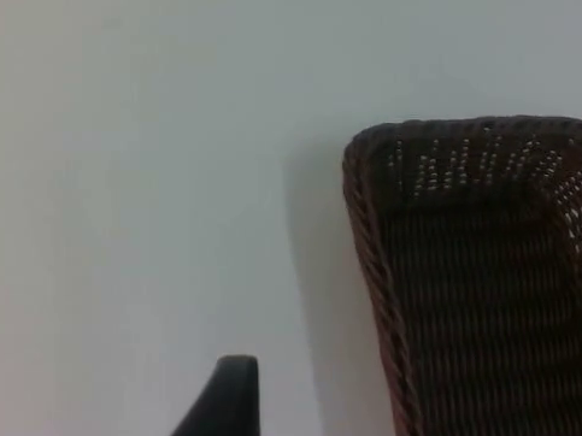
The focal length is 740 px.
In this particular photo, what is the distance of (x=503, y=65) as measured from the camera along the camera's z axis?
579 millimetres

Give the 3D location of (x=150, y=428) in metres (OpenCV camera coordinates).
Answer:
(-0.075, 0.111, 0.395)

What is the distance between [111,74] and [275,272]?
17.9 centimetres

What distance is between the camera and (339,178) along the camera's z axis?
493 mm

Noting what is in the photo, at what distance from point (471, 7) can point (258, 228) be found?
11.30 inches

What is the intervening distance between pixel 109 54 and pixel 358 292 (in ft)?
0.769

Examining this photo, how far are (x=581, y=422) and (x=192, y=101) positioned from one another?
312 mm

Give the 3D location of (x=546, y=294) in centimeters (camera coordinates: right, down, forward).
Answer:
(16.1, 4.8, 47.4)

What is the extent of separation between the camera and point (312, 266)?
453 mm

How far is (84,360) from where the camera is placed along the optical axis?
1.328 ft

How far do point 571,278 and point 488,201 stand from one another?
0.071 m

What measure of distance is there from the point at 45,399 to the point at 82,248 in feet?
0.293

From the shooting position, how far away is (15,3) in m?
0.515

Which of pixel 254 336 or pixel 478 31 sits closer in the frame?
pixel 254 336

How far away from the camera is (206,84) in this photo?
1.659 feet

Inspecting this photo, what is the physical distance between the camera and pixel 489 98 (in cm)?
56.0

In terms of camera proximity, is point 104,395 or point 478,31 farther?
point 478,31

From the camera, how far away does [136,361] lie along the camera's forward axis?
1.343 feet

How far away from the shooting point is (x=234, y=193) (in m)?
0.466

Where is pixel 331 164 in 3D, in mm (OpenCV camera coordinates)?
(28, -36, 497)
